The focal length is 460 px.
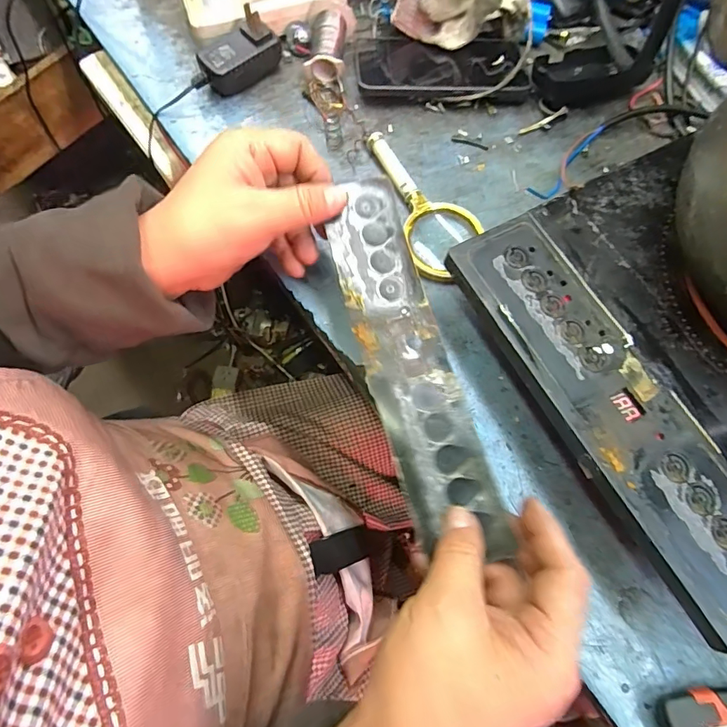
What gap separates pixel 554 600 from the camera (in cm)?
21.7

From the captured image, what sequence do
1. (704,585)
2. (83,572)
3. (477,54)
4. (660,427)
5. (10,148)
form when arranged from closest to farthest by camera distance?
(83,572) < (704,585) < (660,427) < (477,54) < (10,148)

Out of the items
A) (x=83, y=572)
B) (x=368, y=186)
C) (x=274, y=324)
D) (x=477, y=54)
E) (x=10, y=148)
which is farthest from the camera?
(x=274, y=324)

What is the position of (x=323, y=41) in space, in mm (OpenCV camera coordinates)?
(-36, -292, 413)

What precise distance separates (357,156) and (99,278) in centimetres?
24.6

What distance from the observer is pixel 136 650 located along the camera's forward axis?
0.217 metres

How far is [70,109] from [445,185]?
1.770ft

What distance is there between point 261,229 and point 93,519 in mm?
186

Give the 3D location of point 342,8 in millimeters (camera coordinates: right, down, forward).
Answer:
(-20, -335, 431)

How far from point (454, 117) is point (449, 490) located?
1.143 ft

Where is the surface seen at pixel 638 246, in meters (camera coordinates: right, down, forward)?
(0.193, -0.082, 0.321)

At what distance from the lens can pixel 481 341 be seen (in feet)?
1.158

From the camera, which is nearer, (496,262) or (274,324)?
(496,262)

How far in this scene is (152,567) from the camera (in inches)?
9.67

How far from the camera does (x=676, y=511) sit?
0.261m

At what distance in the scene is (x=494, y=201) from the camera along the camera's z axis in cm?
40.6

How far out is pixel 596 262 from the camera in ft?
1.034

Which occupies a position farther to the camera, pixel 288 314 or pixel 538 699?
pixel 288 314

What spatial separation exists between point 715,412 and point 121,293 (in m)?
0.376

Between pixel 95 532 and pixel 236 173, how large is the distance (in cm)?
21.6

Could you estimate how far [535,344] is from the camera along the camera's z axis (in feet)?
0.961

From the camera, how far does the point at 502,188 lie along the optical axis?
1.341 ft

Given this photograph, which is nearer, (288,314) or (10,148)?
(10,148)
